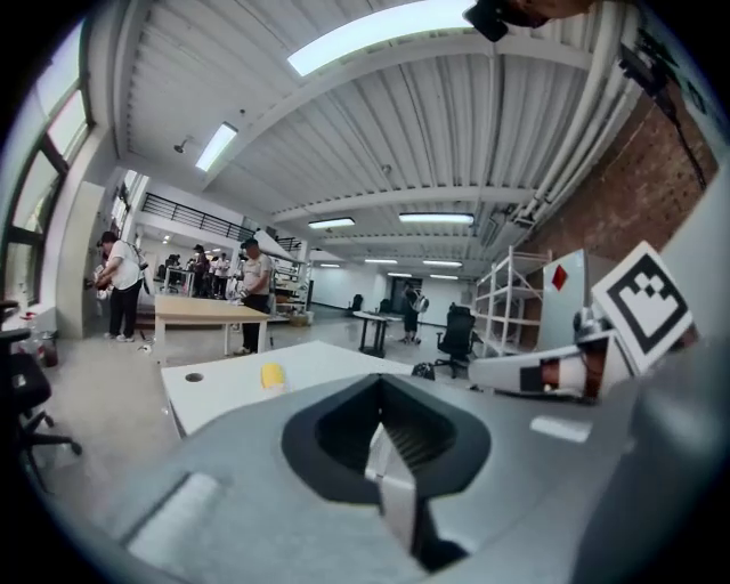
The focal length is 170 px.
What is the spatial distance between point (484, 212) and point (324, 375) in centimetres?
315.4

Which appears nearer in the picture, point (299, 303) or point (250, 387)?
point (250, 387)

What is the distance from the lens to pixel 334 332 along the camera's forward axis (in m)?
4.021

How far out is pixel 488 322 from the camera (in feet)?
8.221

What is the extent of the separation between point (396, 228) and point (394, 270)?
169.4 cm

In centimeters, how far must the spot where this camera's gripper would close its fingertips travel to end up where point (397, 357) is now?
296.3

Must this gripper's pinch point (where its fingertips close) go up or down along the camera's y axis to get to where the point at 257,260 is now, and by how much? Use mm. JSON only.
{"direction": "up", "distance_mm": 431}

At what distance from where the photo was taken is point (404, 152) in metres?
1.609

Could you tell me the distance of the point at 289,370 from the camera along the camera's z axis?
1.802 feet

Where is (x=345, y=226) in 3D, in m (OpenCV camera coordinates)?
(-0.677, -1.544, 3.984)

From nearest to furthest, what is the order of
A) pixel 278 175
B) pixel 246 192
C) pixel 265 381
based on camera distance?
pixel 265 381 < pixel 278 175 < pixel 246 192

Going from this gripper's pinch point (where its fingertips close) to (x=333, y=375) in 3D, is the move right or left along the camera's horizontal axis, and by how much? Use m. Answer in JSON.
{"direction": "left", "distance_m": 0.153}

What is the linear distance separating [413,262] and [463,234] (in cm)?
171.3

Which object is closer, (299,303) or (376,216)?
(376,216)

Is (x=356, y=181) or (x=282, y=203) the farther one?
(x=282, y=203)

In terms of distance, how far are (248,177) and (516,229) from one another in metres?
4.373

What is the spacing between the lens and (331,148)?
1.653m

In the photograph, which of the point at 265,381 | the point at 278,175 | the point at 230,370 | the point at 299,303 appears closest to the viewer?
the point at 265,381

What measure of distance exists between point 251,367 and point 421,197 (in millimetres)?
2539

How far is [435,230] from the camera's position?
3498 mm

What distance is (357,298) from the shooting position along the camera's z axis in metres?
5.171

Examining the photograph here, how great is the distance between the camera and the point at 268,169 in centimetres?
200.6

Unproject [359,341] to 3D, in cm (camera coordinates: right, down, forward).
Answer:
(-28.1, 110.0, 357.2)

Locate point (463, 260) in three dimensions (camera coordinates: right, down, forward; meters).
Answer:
(2.613, -0.854, 4.607)

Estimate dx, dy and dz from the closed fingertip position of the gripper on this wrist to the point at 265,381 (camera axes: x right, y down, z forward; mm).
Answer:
(-285, 182, 259)

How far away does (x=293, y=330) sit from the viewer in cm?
354.1

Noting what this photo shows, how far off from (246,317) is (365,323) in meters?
2.160
